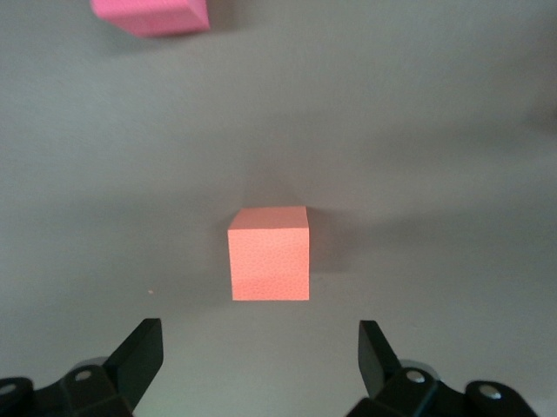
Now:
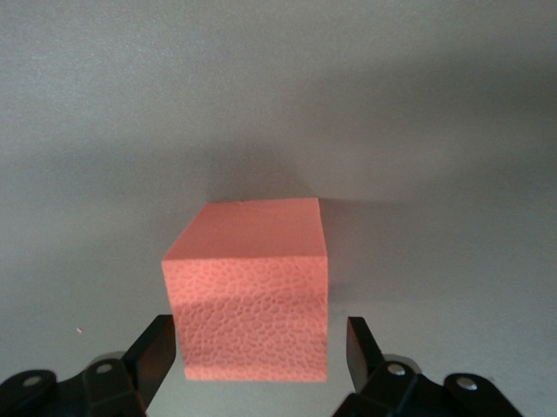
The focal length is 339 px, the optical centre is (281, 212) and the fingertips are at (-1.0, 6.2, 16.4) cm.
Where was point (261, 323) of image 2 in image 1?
[275, 264]
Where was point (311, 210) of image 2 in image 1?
[301, 212]
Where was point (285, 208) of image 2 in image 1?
[287, 211]
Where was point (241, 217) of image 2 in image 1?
[263, 215]
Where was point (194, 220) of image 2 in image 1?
[237, 214]
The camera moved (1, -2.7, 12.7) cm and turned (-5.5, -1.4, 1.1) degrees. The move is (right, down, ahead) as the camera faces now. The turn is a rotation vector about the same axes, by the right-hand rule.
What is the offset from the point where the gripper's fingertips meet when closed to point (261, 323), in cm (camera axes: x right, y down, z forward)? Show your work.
Match in image 1: (275, 264)
Lens distortion: small
With the camera's turn undone = (275, 264) rotated by (5.5, 1.4, -1.1) degrees = (284, 231)
Parallax in y = 231 - 323 = -92 px
Pixels from centre = 231 - 212 = 19 px
Depth = (focal length * move down - pixels from centre * move ahead) / parallax = (339 * (-2.7) - 19 * 12.7) / (-92) = (-915.3 - 241.3) / (-92) = -1156.6 / (-92) = 12.6 cm
Right of the camera = (x - centre x) * depth / focal length = (261 - 281) * 12.6 / 339 = -0.7 cm
Down from the camera = (y - centre y) * depth / focal length = (323 - 212) * 12.6 / 339 = 4.1 cm
From the fingertips = (right, down, depth) - fingertips = (-0.7, 4.1, 12.6) - (-1.0, 6.2, 16.4) = (0.3, -2.1, -3.8) cm
Between the fingers? no
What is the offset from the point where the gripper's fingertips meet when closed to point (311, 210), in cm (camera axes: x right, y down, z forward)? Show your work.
Match in image 1: (301, 212)
Lens distortion: small
With the camera's turn undone = (301, 212) rotated by (5.5, 1.4, -1.1) degrees = (309, 179)
Parallax in y = 179 - 210 = -31 px
Pixels from centre = 179 - 212 = -33 px
Depth = (focal length * move down - pixels from centre * move ahead) / parallax = (339 * (-2.7) - (-33) * 12.7) / (-31) = (-915.3 - (-419.1)) / (-31) = -496.2 / (-31) = 16.0 cm
Right of the camera = (x - centre x) * depth / focal length = (311 - 281) * 16.0 / 339 = 1.4 cm
Down from the camera = (y - centre y) * depth / focal length = (210 - 212) * 16.0 / 339 = -0.1 cm
From the fingertips = (right, down, depth) - fingertips = (1.4, -0.1, 16.0) - (-1.0, 6.2, 16.4) = (2.4, -6.3, -0.4) cm
Between the fingers? no
